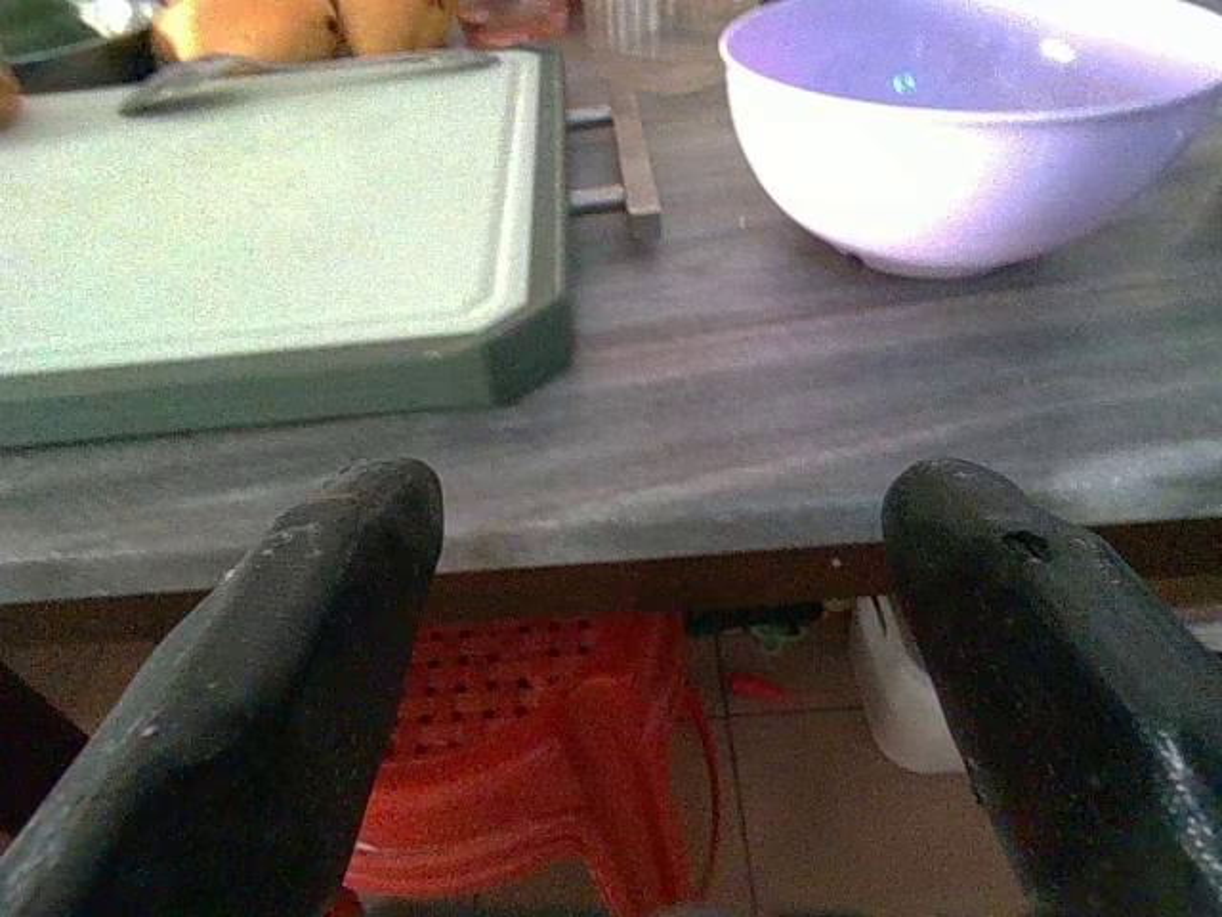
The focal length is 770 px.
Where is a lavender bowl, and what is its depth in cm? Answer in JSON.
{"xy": [963, 125], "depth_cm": 17.5}
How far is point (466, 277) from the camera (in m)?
0.219
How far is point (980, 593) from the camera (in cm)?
7.7
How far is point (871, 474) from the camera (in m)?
0.179
